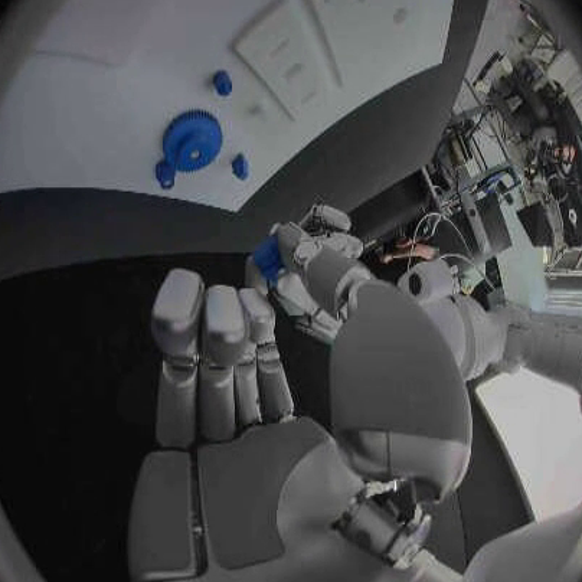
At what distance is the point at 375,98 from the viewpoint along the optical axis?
21.3cm

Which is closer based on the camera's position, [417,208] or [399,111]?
[399,111]

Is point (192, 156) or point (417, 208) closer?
point (192, 156)

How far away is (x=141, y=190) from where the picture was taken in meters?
0.176

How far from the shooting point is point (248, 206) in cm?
35.4

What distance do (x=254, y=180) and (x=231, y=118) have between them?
4.67 inches

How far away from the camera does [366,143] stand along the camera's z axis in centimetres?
31.7

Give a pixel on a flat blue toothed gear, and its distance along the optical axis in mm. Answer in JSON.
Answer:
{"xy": [192, 141], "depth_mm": 149}

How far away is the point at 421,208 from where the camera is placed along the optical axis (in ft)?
4.036

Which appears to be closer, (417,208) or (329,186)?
(329,186)

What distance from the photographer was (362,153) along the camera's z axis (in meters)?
0.348

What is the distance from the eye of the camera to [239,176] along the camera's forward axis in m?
0.221

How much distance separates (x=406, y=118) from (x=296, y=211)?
0.993 feet

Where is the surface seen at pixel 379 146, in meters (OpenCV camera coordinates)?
(0.180, -0.243, 0.339)

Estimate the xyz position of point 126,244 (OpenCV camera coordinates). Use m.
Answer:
(-0.254, -0.062, 0.235)

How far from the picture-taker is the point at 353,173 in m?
0.416

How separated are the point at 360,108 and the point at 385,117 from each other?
0.227ft

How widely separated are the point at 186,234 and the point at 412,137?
49.7cm
